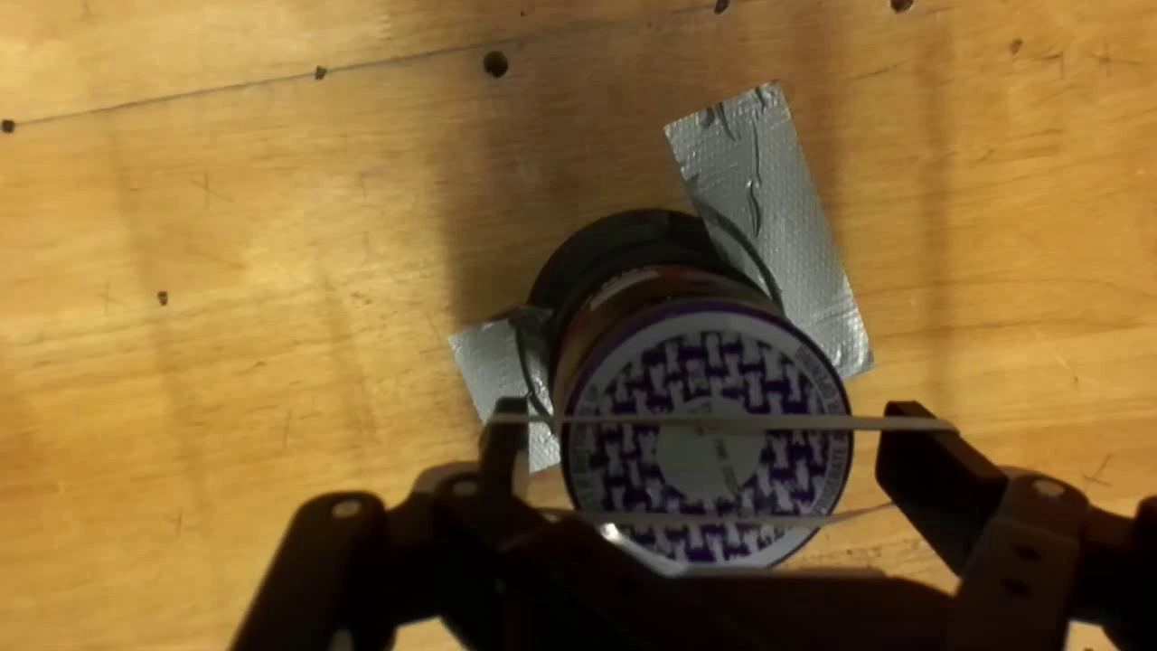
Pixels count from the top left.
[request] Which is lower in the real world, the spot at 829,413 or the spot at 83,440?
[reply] the spot at 83,440
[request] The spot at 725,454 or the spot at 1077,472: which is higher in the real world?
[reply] the spot at 725,454
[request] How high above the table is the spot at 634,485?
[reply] 13.4 centimetres
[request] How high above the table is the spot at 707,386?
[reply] 13.3 centimetres
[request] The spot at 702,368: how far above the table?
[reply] 13.3 centimetres
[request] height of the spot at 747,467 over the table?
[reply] 13.4 centimetres
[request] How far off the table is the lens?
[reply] 27.8 centimetres
